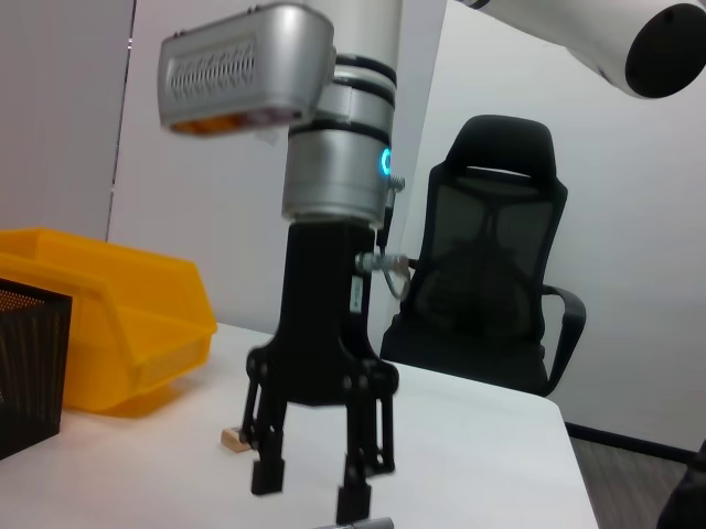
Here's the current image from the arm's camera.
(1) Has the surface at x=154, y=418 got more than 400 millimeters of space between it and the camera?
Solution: yes
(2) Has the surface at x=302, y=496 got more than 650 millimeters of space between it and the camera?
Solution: no
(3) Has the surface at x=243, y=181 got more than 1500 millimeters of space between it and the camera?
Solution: no
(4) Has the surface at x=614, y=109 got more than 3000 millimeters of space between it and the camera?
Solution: no
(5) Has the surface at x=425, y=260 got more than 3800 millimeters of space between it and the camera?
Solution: no
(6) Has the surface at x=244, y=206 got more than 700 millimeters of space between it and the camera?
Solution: yes
